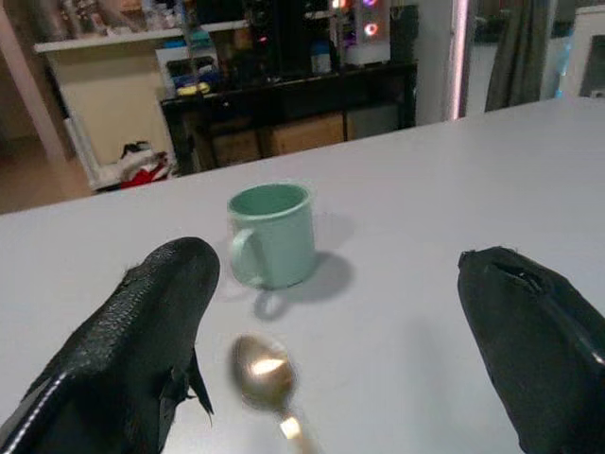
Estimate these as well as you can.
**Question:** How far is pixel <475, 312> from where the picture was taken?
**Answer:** 9.2 cm

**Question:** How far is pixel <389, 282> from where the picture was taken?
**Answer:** 35.1 cm

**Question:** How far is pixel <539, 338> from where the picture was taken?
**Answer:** 7.0 cm

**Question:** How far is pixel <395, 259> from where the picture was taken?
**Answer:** 38.2 cm

